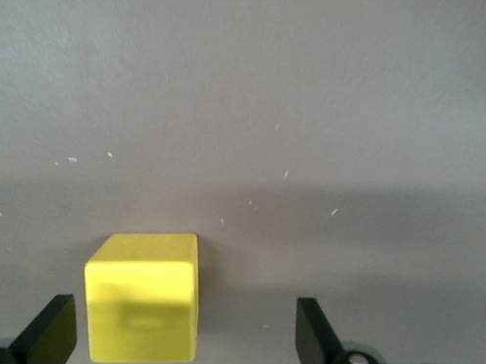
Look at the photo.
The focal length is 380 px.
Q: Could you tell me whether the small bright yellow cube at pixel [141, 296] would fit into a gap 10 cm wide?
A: Yep
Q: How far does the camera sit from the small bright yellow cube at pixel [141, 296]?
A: It's about 17.5 cm away.
